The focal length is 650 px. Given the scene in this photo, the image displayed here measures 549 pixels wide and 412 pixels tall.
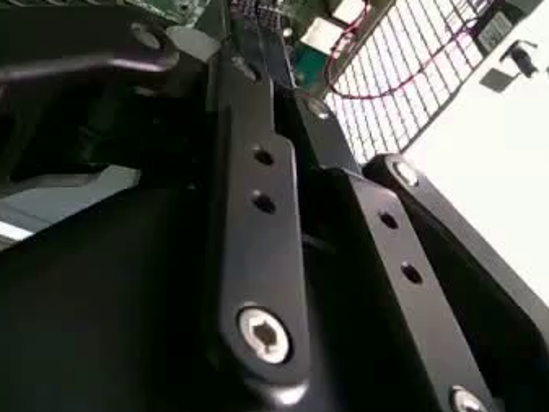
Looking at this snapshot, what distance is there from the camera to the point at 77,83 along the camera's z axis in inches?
3.97

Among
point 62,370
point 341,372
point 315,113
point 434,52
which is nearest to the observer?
point 62,370

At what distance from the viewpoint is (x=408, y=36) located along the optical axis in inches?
11.23

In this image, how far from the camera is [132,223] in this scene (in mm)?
86

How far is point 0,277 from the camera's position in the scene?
0.222ft

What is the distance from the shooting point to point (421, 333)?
0.286 ft

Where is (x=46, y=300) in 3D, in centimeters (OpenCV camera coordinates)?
(-2.5, 1.0, 6.8)

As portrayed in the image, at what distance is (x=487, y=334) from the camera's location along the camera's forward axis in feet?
0.376

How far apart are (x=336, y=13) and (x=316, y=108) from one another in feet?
0.677

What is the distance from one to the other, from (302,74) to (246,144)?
281 millimetres

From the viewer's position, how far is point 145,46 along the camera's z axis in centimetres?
11.3

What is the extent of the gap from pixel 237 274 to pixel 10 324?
0.026 meters

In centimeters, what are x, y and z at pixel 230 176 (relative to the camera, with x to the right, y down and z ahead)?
(-0.6, -0.4, 9.0)

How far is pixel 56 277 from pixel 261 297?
23 millimetres

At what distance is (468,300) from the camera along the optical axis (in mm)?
117

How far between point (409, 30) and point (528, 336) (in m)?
0.204

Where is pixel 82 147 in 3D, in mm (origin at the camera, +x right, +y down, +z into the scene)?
(-34, -10, 110)

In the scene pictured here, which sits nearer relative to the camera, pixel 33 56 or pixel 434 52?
pixel 33 56

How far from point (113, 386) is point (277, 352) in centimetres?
1.8

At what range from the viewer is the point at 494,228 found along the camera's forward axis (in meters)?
0.516

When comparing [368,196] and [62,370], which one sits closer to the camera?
[62,370]

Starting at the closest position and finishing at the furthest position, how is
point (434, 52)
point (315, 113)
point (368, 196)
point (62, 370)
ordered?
point (62, 370)
point (368, 196)
point (315, 113)
point (434, 52)

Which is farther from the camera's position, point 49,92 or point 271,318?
point 49,92
